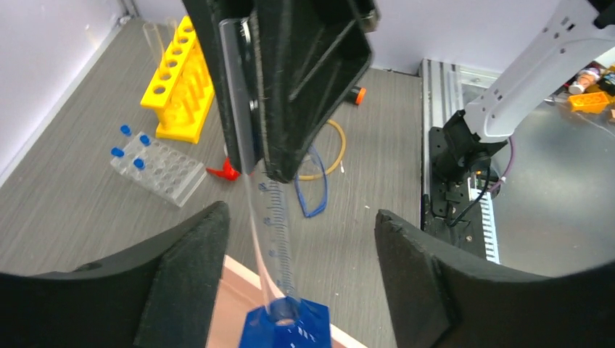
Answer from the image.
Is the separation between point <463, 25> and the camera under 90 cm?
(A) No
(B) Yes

B

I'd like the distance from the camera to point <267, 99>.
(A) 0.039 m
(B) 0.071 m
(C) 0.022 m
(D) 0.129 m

D

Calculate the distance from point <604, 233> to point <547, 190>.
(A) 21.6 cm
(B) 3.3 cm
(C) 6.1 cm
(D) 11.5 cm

D

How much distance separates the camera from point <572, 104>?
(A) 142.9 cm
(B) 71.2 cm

B

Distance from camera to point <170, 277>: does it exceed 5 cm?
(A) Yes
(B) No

A

